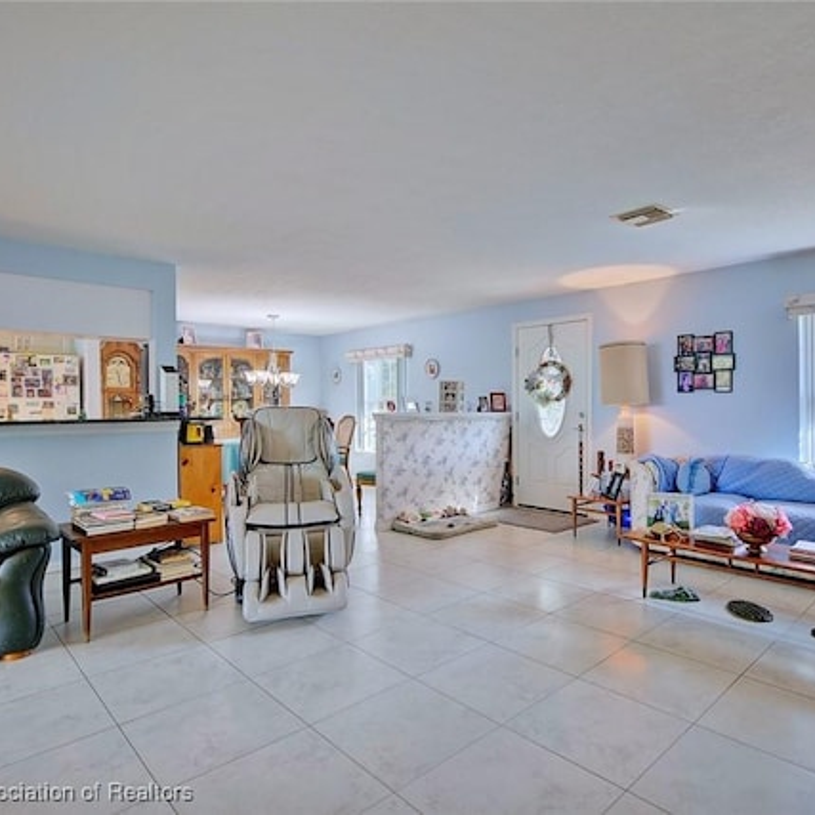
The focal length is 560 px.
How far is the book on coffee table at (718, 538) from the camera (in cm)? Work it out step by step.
Endpoints: (690, 531), (741, 543)
Physical span ≈ 30.2 cm
Apparent span = √((741 − 690)² + (543 − 531)²) = 52 px
Depth = focal length × physical span / apparent span = 560 × 30.2 / 52 = 325.2 cm
